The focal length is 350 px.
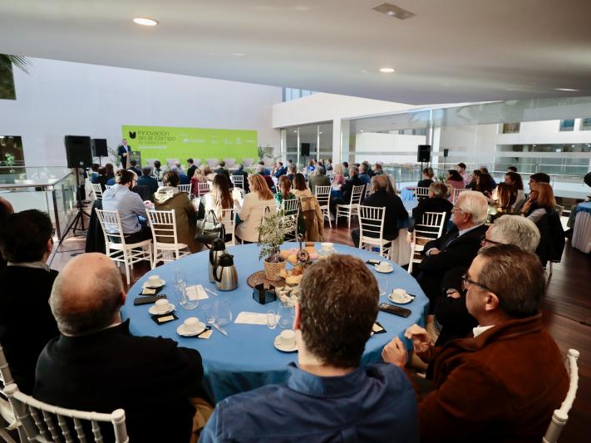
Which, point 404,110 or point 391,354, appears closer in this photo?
point 391,354

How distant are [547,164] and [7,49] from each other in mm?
10334

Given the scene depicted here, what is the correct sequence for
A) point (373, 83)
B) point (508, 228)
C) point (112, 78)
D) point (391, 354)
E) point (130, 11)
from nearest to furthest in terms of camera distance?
point (391, 354) < point (508, 228) < point (130, 11) < point (373, 83) < point (112, 78)

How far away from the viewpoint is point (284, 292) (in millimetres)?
1913

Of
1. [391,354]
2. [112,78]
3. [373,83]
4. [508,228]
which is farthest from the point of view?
[112,78]

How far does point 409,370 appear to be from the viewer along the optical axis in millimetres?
1833

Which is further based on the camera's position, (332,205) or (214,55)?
(332,205)

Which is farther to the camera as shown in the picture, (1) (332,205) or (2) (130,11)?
(1) (332,205)

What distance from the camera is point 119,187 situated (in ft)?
14.3

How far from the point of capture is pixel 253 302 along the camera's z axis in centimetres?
201

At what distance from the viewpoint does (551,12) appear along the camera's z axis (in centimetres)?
251

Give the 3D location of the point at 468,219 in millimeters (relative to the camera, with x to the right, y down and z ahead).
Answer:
(1284, -11, 2619)

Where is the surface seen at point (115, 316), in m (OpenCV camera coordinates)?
(-0.63, 0.33, 1.23)

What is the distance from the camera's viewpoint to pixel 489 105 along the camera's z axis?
926 centimetres

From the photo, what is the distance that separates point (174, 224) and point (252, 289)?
2.22 metres

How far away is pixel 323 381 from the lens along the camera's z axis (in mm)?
751

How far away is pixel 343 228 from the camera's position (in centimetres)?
750

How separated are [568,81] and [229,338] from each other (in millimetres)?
6283

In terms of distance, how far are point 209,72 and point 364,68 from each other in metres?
2.18

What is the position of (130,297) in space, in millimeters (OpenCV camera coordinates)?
(-991, 457, 2113)

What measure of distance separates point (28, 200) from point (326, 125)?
36.7 ft

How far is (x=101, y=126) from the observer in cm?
1353

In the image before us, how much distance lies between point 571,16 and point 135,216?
462 centimetres
